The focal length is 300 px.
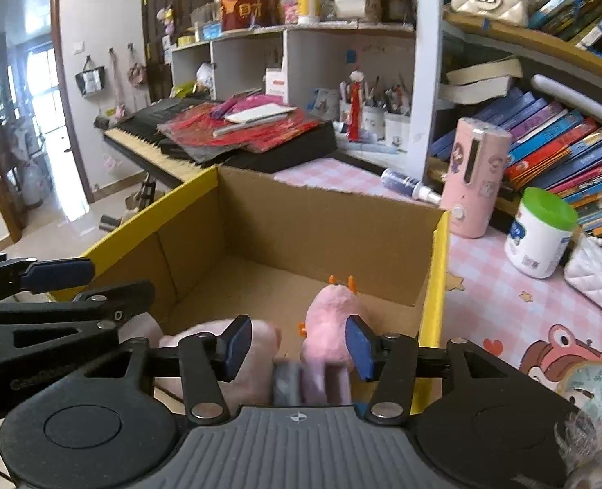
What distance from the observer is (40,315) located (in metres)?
0.079

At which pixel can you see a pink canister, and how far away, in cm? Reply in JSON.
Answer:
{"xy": [475, 177], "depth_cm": 36.1}

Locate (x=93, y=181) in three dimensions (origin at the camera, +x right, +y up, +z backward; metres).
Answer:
(-1.723, 0.530, -2.091)

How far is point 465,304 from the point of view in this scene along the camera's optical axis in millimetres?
309

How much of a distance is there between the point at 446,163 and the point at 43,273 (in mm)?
621

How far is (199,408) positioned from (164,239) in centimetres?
23.9

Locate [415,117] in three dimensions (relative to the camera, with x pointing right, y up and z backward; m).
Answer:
(0.199, 0.220, -0.471)

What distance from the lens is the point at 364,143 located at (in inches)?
27.88

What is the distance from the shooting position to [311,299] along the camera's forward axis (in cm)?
31.8

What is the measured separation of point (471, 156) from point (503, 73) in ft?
0.650

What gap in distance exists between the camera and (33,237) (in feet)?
5.849

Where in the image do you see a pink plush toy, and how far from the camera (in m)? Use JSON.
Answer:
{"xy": [332, 317], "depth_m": 0.229}

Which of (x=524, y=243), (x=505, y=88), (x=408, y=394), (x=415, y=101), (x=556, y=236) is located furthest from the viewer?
(x=415, y=101)

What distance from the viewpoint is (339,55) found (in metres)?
0.801

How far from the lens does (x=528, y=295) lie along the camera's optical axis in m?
0.312

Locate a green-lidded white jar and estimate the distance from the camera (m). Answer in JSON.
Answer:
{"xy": [541, 230], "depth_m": 0.304}

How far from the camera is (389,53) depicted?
28.36 inches

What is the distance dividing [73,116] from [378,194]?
7.955ft

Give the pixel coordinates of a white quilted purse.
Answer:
[598,280]

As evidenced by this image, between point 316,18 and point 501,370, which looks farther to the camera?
point 316,18

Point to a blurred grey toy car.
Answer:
(287, 386)

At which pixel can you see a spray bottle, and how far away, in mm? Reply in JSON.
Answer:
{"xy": [410, 185], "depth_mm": 495}

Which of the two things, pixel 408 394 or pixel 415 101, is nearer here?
pixel 408 394
